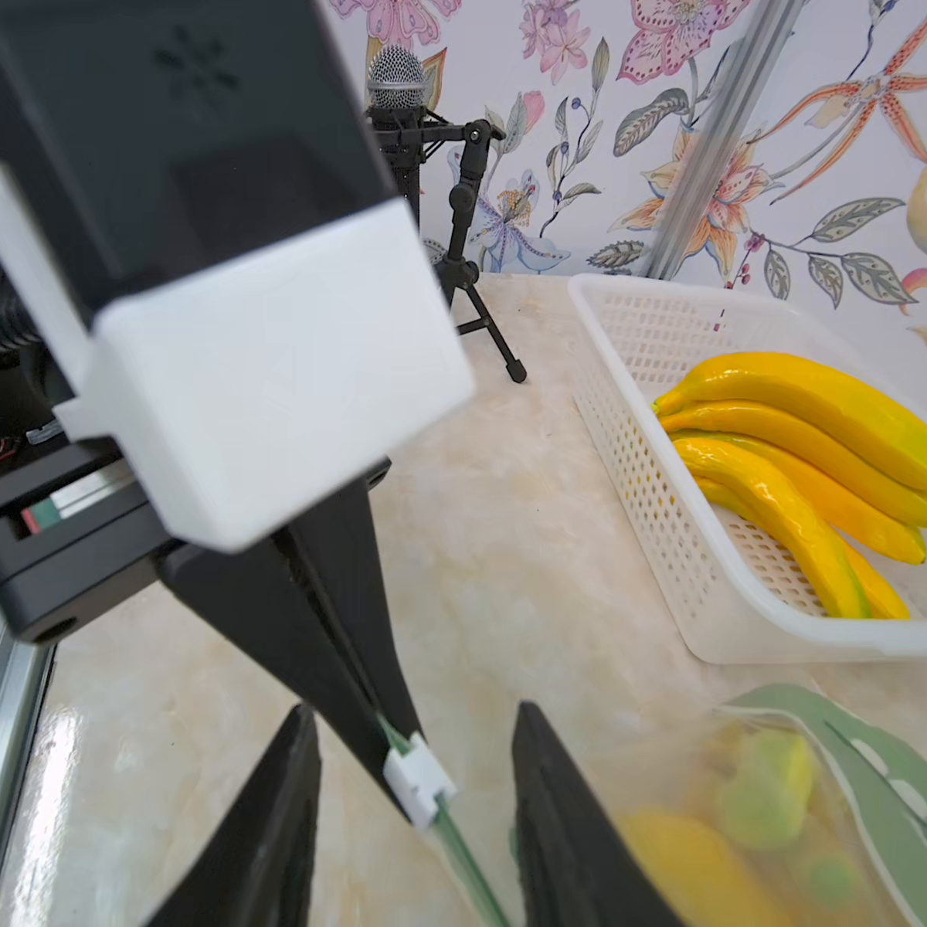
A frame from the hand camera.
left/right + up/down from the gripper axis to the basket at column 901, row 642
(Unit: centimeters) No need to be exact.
Move 23 cm to the right and 11 cm down.
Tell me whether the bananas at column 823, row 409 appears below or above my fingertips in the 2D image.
The bananas at column 823, row 409 appears above the fingertips in the 2D image.
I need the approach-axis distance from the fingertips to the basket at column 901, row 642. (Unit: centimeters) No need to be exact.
13 cm in the pointing direction.
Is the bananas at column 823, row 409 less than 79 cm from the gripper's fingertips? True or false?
true
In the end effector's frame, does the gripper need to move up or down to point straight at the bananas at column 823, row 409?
Shift down.
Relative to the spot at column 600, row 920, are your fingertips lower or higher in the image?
The fingertips are higher in the image.
